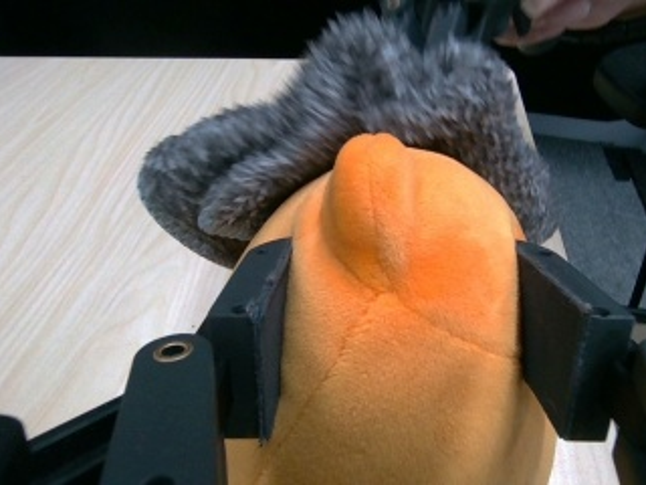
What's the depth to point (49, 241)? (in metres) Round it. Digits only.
0.30
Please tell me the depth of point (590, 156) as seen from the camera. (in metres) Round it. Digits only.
1.34
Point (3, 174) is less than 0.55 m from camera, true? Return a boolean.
true
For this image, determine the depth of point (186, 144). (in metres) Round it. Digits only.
0.12
